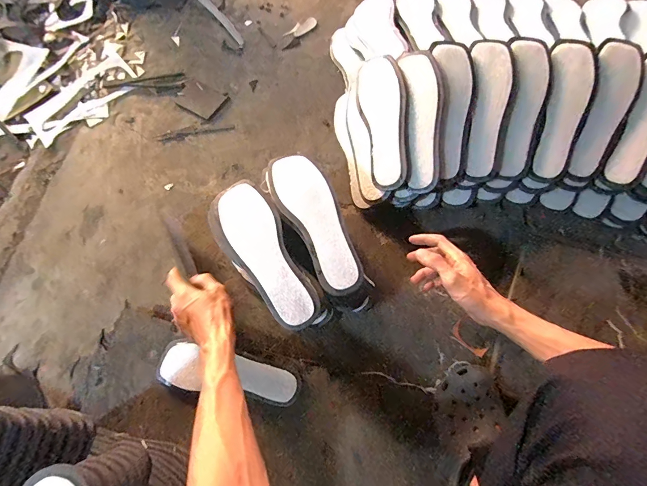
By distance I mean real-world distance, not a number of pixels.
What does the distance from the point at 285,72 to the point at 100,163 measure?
449mm

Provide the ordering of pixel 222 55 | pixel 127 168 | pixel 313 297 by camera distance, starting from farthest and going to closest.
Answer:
1. pixel 222 55
2. pixel 127 168
3. pixel 313 297

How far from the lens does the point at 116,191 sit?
2.359 feet

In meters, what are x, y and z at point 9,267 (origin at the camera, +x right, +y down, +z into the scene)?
(-0.594, 0.047, 0.664)

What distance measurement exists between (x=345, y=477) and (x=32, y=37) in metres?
1.19

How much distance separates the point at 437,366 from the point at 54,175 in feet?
2.79

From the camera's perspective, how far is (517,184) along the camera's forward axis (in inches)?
25.60

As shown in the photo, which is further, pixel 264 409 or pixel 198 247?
pixel 198 247

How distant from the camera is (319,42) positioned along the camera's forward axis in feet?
2.70

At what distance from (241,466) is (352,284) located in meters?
0.25

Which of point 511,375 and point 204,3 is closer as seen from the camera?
point 511,375

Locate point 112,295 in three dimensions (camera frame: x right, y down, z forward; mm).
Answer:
(-388, 96, 644)

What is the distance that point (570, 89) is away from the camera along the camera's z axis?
62.7cm

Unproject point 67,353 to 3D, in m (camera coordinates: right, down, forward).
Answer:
(-0.447, 0.194, 0.612)

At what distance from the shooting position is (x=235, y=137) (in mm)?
758

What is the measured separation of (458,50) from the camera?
60.0 cm

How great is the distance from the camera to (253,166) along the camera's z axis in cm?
74.1

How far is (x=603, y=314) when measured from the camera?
62.3cm

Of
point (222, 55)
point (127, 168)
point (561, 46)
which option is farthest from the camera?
point (222, 55)

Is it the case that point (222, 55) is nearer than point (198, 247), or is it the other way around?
point (198, 247)

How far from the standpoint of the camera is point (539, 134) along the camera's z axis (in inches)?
24.82

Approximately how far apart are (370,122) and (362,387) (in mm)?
465

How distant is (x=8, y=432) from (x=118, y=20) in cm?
93.5
